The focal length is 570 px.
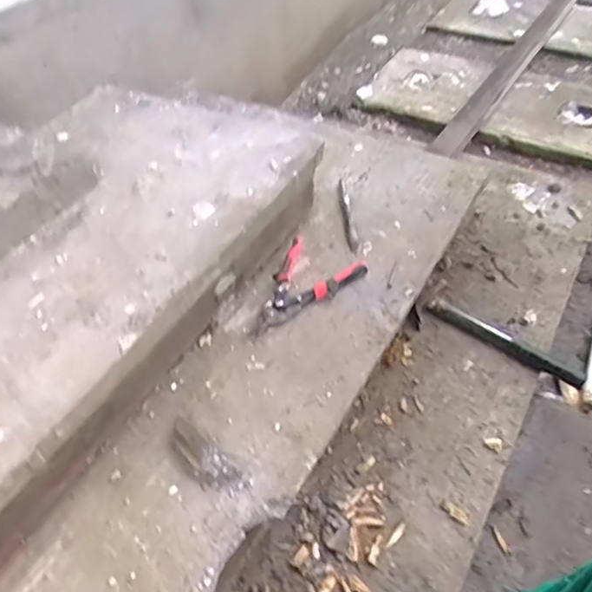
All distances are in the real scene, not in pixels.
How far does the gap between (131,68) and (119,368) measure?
84.6cm

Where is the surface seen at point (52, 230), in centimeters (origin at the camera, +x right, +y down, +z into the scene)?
(-39.1, -10.4, 91.9)

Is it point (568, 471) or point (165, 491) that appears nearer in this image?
point (165, 491)

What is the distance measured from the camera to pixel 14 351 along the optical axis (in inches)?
29.63

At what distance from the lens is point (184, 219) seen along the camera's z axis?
91.1cm

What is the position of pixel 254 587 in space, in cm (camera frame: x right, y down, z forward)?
(-5.8, 41.0, 80.9)

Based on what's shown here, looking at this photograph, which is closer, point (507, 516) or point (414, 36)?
point (507, 516)

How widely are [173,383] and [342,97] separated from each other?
128.9cm

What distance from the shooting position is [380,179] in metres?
1.16

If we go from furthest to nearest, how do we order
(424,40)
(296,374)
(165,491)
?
1. (424,40)
2. (296,374)
3. (165,491)

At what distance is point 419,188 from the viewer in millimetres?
1144

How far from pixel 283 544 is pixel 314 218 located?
0.58 metres

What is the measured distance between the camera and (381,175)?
1166mm

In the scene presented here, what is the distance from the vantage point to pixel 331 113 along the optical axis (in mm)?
1831

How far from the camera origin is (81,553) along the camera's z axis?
719 millimetres

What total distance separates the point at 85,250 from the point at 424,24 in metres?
1.89

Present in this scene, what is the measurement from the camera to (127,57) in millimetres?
1293

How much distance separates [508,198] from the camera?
1.34 meters

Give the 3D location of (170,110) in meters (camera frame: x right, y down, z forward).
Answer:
(-0.258, -0.381, 1.171)

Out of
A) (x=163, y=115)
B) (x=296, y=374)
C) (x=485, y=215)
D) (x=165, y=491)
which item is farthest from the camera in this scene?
(x=485, y=215)

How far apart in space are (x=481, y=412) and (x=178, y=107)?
838mm

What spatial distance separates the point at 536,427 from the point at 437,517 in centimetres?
27.6

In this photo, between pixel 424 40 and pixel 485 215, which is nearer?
pixel 485 215
